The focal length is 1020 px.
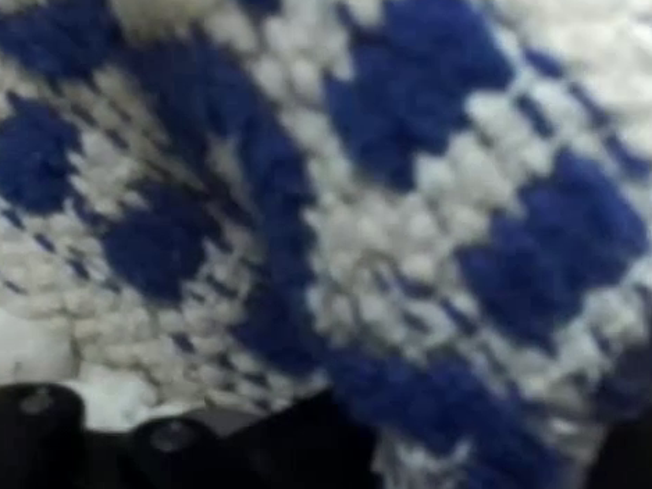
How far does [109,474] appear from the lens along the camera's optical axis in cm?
12.1

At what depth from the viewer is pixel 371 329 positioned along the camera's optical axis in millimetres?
103

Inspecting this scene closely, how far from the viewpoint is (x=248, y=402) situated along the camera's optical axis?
0.15m

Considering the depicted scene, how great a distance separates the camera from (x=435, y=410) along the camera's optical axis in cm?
10.2

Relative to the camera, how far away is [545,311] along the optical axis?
9.5 cm

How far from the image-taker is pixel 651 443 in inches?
4.62

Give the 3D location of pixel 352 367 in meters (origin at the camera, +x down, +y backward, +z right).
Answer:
(0.013, -0.106, 0.003)

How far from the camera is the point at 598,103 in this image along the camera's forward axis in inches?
3.54

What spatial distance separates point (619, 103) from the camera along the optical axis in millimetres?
90

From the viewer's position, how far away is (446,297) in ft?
0.32

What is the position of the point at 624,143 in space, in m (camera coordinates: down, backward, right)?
(-0.009, -0.090, 0.026)

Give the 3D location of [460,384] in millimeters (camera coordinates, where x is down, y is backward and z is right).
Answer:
(14, -100, 13)
